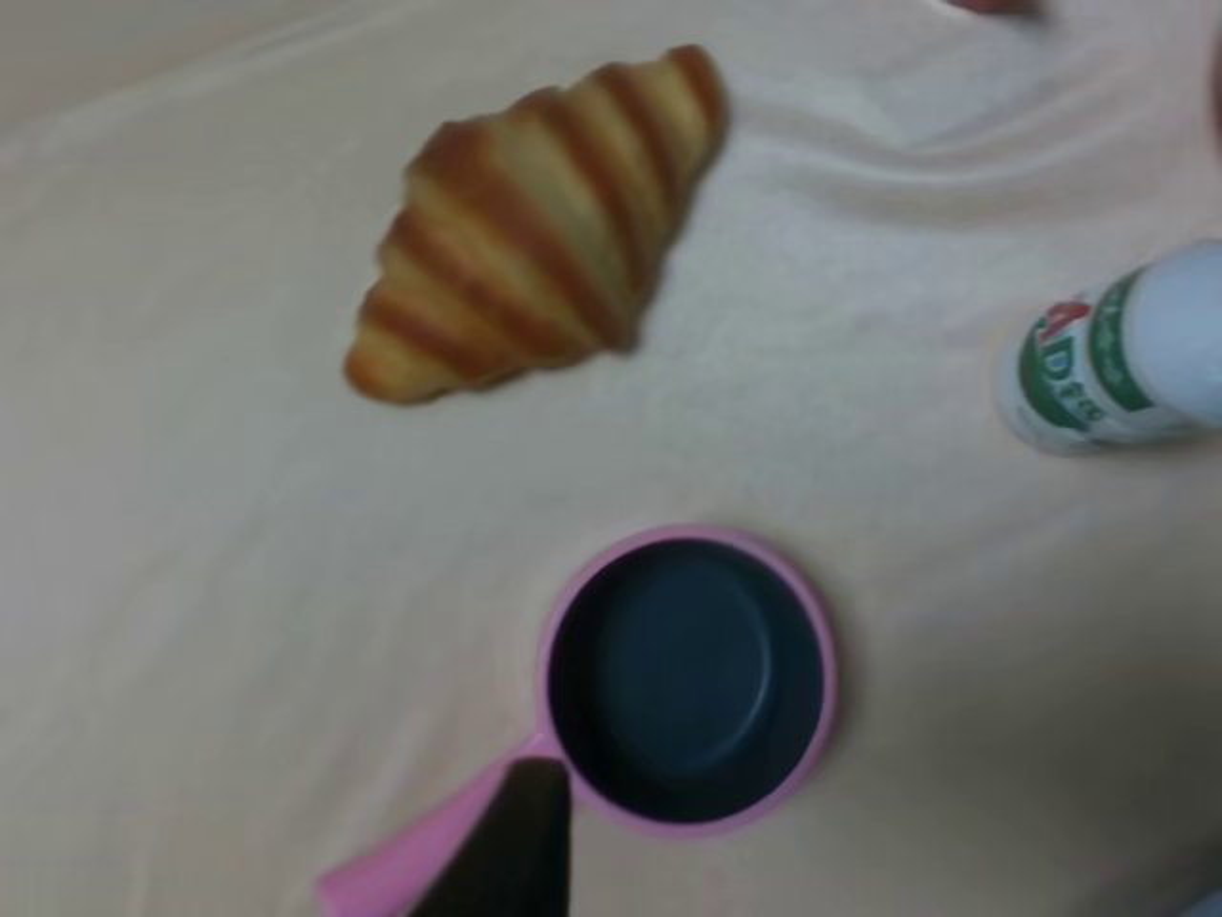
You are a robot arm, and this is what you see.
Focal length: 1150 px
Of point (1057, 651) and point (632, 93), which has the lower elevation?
point (1057, 651)
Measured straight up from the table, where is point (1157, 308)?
~9 centimeters
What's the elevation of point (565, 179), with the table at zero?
~5 centimeters
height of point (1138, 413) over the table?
~7 centimeters
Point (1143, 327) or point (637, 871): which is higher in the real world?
point (1143, 327)
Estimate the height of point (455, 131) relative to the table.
~3 centimeters
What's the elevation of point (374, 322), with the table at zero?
~3 centimeters
